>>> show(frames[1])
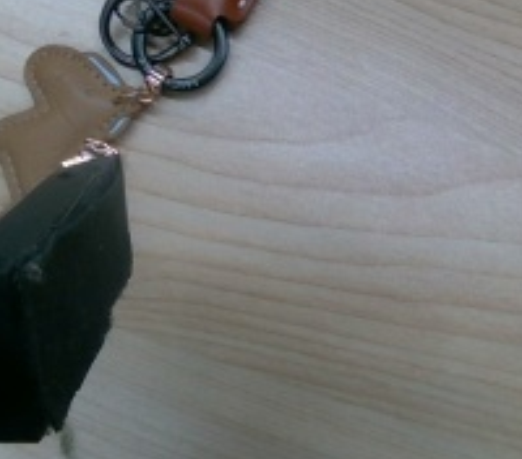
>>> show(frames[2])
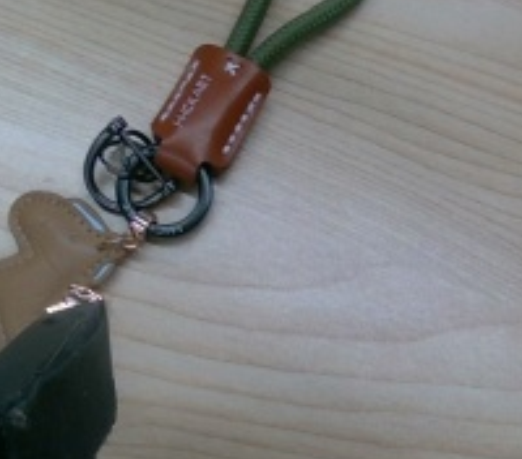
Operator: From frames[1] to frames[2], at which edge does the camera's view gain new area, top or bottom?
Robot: Top
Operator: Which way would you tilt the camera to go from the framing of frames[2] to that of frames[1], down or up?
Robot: Down
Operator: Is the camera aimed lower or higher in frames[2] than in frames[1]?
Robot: Higher
